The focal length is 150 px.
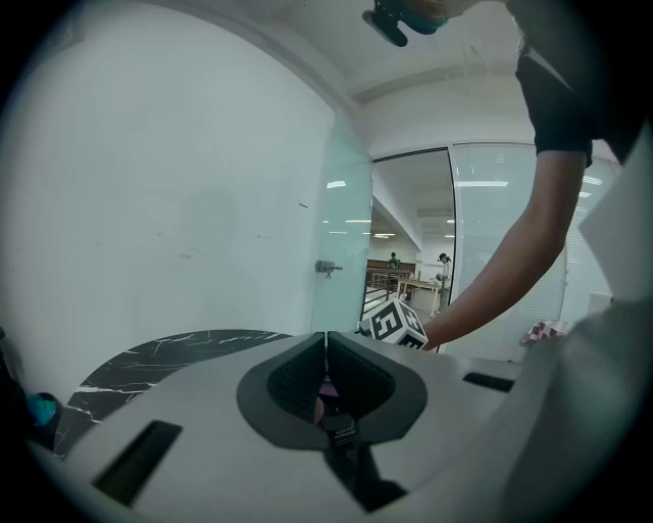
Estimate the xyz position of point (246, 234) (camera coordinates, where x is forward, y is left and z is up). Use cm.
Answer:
(70.2, 38.6, 12.8)

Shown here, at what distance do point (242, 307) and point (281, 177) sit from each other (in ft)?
2.426

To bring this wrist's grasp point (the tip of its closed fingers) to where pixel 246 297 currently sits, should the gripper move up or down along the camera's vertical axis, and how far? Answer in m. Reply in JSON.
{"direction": "down", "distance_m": 0.139}

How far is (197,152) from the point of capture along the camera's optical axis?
471 millimetres

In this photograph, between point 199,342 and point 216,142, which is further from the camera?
point 216,142

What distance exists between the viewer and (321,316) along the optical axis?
115.0 cm

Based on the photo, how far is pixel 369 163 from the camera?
4.842 feet

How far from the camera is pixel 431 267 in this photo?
282.5 centimetres

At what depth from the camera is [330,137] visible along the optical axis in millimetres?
1009

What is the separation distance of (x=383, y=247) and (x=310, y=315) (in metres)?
2.847

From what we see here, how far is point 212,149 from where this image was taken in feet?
1.683

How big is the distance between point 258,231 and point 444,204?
9.904 feet

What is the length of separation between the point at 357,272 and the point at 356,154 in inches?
44.58

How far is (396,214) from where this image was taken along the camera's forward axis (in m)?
2.424

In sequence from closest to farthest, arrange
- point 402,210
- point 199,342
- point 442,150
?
1. point 199,342
2. point 442,150
3. point 402,210

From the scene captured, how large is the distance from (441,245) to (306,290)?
10.006 ft

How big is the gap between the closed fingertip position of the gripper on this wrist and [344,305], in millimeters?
1308

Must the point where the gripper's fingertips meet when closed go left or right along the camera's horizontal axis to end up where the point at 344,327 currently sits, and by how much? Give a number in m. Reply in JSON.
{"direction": "right", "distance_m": 0.174}

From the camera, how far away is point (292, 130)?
0.777 meters

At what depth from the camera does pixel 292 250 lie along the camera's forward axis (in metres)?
0.910

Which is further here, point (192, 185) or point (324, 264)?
point (324, 264)

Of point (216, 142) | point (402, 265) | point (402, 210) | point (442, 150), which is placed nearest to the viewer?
point (216, 142)

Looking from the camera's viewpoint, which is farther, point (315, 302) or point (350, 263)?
point (350, 263)

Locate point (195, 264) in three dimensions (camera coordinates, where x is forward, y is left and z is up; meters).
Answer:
(0.549, 0.558, -0.016)

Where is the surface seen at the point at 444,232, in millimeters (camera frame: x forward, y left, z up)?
(2666, -2436, 574)

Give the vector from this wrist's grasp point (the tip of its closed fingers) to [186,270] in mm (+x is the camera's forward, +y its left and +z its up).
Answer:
(413, 597, 12)

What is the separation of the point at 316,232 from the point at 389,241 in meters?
2.758
